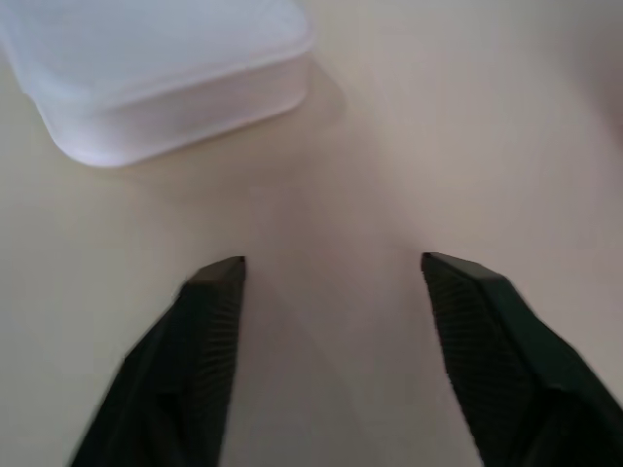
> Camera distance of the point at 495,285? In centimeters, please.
7.2 centimeters
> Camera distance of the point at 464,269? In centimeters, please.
8.1 centimeters
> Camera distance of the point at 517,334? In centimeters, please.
6.2 centimeters
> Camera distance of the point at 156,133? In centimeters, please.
10.7 centimeters
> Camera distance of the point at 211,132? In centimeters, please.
11.9 centimeters
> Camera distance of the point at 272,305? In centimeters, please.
9.6 centimeters
